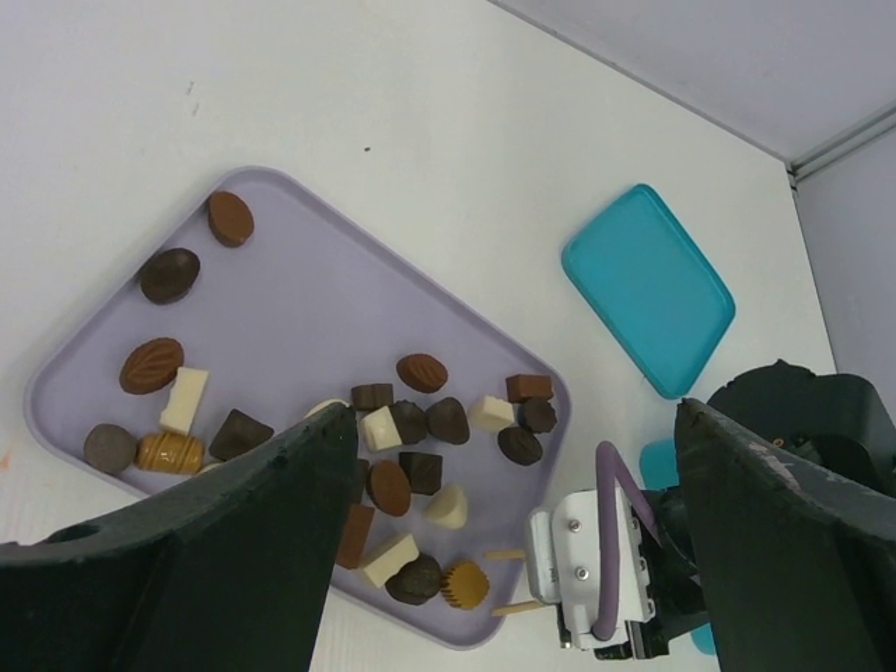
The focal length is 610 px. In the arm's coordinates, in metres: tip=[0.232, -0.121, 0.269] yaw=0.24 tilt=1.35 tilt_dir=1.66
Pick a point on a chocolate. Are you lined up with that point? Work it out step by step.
Chocolate: pixel (168, 273)
Spot straight below the gripper: (264, 525)
Error right in the image ≈ -0.078 m
Error up in the image ≈ 0.129 m
Image right, in the arm's axes = (cos(yaw), sin(yaw)) = (cos(0.24), sin(0.24)) = (0.971, 0.238)
Image up, in the arm's axes = (-sin(yaw), cos(yaw)) = (-0.238, 0.971)
Move = error right × image right + error up × image up = -0.078 × (0.971, 0.238) + 0.129 × (-0.238, 0.971) = (-0.106, 0.107) m
Target = tip + move = (0.232, -0.121) + (-0.106, 0.107) = (0.126, -0.014) m
Length of the move = √((-0.106)² + 0.107²) = 0.151 m
Lined up (within 0.02 m)? 0.151 ≥ 0.02, so no
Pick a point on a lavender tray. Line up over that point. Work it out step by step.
Lavender tray: pixel (308, 307)
Spot straight below the gripper: (264, 525)
Error right in the image ≈ 0.005 m
Error up in the image ≈ 0.141 m
Image right, in the arm's axes = (cos(yaw), sin(yaw)) = (cos(0.24), sin(0.24)) = (0.971, 0.238)
Image up, in the arm's axes = (-sin(yaw), cos(yaw)) = (-0.238, 0.971)
Move = error right × image right + error up × image up = 0.005 × (0.971, 0.238) + 0.141 × (-0.238, 0.971) = (-0.029, 0.138) m
Target = tip + move = (0.232, -0.121) + (-0.029, 0.138) = (0.203, 0.017) m
Length of the move = √((-0.029)² + 0.138²) = 0.141 m
Lined up before the move (within 0.02 m)? 0.141 ≥ 0.02, so no
